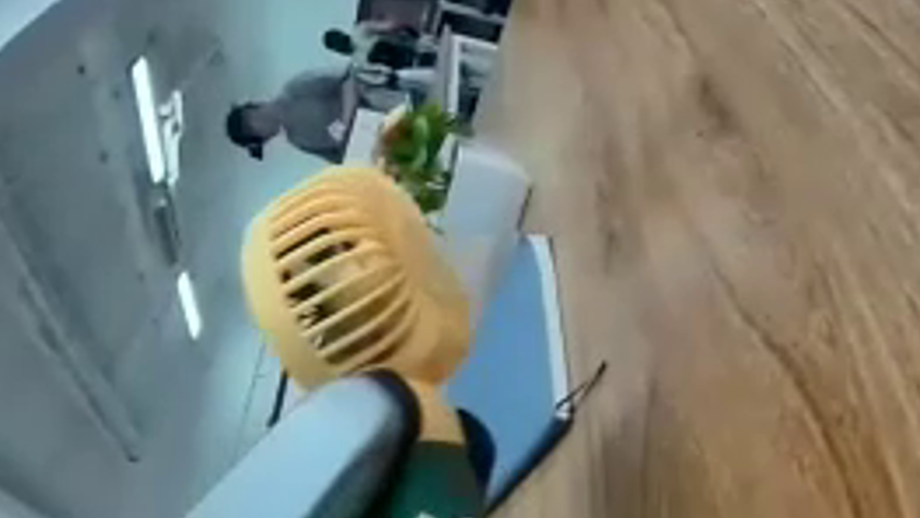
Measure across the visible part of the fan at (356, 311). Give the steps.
Real size ~ 5.7 cm
Opposite edges: (279, 360), (446, 257)
Size in pixels = sqrt((446 - 279)**2 + (360 - 257)**2) = 196 px
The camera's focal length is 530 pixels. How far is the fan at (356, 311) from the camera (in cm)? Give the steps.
Depth = focal length * real size / size in pixels = 530 * 5.7 / 196 = 15.4 cm
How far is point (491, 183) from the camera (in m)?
0.44
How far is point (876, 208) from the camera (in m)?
0.12
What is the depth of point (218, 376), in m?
5.89
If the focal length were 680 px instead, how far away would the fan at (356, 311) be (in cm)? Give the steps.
Depth = focal length * real size / size in pixels = 680 * 5.7 / 196 = 19.8 cm
